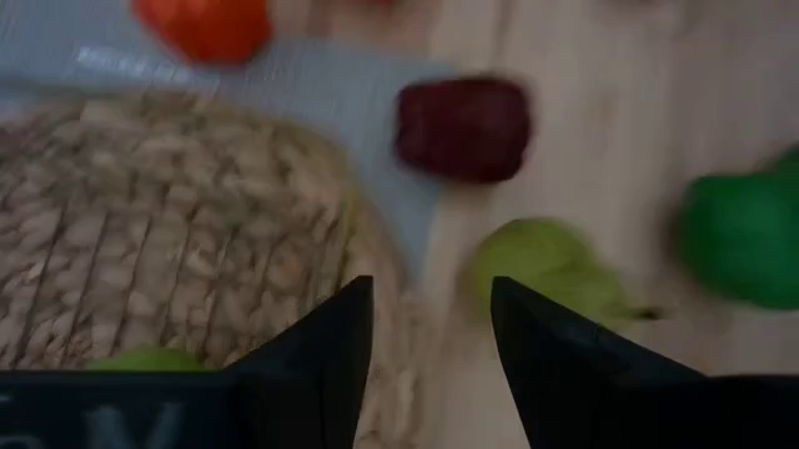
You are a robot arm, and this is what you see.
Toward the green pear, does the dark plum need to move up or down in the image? down
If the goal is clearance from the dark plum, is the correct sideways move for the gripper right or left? left
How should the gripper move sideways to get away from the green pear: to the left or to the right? left
